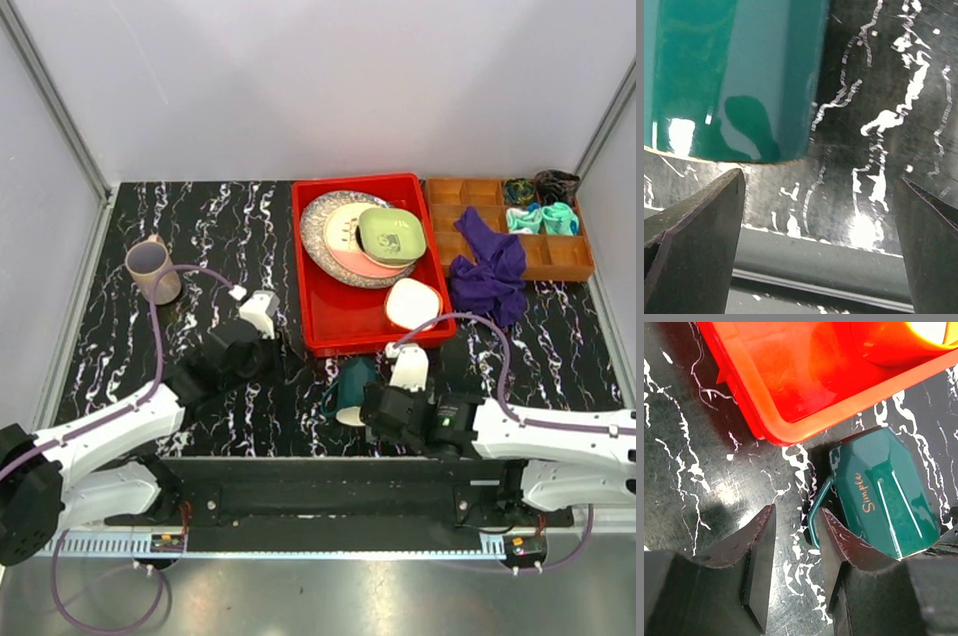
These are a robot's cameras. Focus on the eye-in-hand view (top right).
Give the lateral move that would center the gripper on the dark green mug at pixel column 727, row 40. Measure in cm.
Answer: Left: 2.8 cm.
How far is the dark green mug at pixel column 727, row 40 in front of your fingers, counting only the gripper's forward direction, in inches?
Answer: Approximately 0.7 in.
